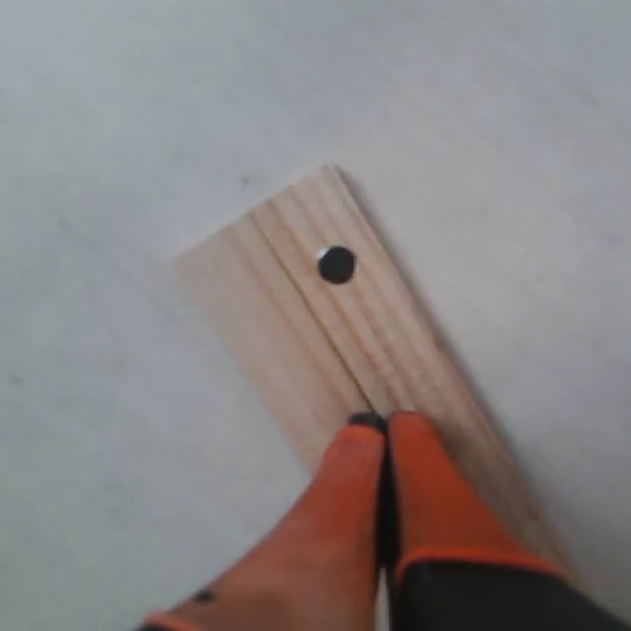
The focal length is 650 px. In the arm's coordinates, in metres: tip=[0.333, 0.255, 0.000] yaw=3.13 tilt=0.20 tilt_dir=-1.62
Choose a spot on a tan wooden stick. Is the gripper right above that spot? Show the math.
Tan wooden stick: pixel (355, 342)
Going straight down, the gripper lands at: (387, 433)
Gap right in the image ≈ -0.006 m
Gap up in the image ≈ 0.019 m
Image right, in the arm's axes = (cos(yaw), sin(yaw)) = (cos(3.13), sin(3.13)) = (-1.000, 0.012)
Image up, in the arm's axes = (-sin(yaw), cos(yaw)) = (-0.012, -1.000)
Move = gap right · image right + gap up · image up = -0.006 · (-1.000, 0.012) + 0.019 · (-0.012, -1.000) = (0.006, -0.019) m
New position = tip + move = (0.333, 0.255) + (0.006, -0.019) = (0.339, 0.236) m
Distance to move = √(0.006² + (-0.019)²) = 0.01992 m
Lined up (within 0.02 m)? 0.01992 < 0.02, so yes
